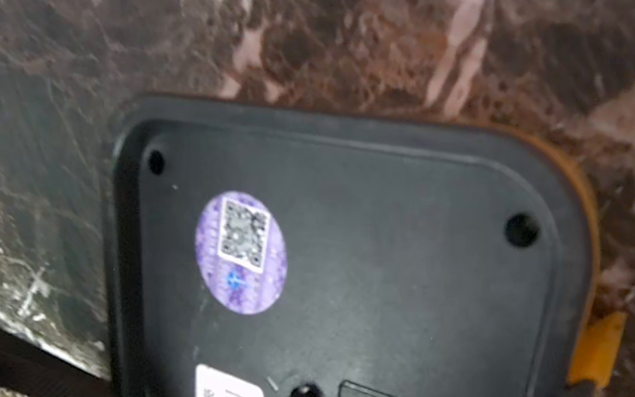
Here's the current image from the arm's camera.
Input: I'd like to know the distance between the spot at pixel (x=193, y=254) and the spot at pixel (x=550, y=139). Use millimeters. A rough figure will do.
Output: 76
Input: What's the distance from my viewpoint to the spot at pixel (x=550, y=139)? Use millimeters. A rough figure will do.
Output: 106
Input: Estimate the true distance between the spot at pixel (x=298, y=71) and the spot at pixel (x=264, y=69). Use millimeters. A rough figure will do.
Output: 10
